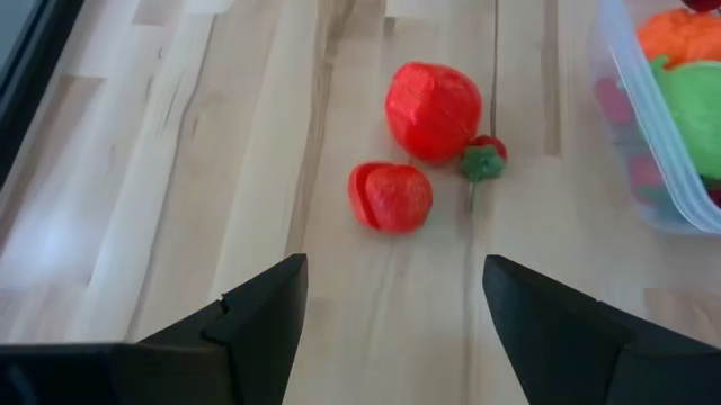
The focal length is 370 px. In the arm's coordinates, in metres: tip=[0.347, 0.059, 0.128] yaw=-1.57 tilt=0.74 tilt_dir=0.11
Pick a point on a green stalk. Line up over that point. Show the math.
Green stalk: at (484, 158)
Where the gripper would land: (401, 313)
Offset right in the picture ≈ 0.056 m
Offset up in the picture ≈ 0.092 m
Picture right, in the arm's axes = (cos(yaw), sin(yaw)) = (cos(-1.57), sin(-1.57)) = (0.001, -1.000)
Picture up, in the arm's axes = (-sin(yaw), cos(yaw)) = (1.000, 0.001)
Move = offset right × picture right + offset up × picture up = 0.056 × (0.001, -1.000) + 0.092 × (1.000, 0.001) = (0.092, -0.056) m
Goal = tip + move = (0.347, 0.059) + (0.092, -0.056) = (0.439, 0.003) m
Distance to move = √(0.092² + (-0.056)²) = 0.108 m
Lined up already (within 0.02 m)? 0.108 ≥ 0.02, so no
